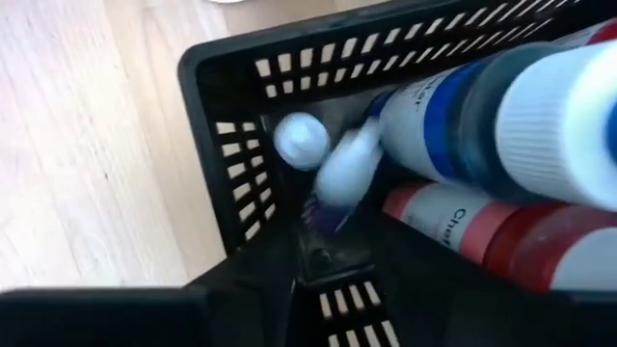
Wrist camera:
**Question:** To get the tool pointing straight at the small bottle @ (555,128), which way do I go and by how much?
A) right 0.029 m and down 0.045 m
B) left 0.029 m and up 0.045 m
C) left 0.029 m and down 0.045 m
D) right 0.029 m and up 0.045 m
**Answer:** D) right 0.029 m and up 0.045 m

